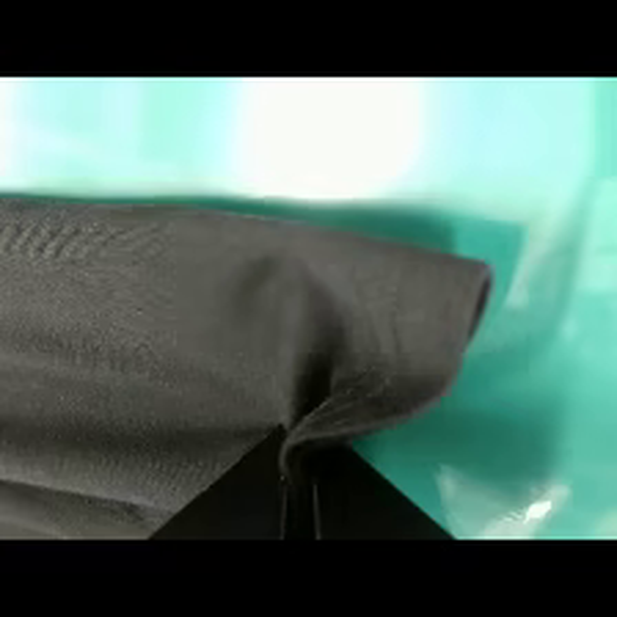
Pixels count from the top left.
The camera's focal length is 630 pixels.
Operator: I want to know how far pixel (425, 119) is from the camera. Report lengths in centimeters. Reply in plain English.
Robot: Pixel (425, 119) appears at a camera distance of 13.3 centimeters.
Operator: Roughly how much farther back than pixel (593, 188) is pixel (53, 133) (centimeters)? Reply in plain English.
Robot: Depth-wise, pixel (53, 133) exceeds pixel (593, 188) by 4.2 centimeters.
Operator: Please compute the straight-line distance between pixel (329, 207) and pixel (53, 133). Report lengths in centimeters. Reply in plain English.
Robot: A straight line from pixel (329, 207) to pixel (53, 133) would be 7.7 centimeters long.
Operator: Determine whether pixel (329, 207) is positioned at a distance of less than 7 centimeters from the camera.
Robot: no
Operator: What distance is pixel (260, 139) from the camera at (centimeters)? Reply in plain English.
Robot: From the lens, pixel (260, 139) is about 14.7 centimeters away.
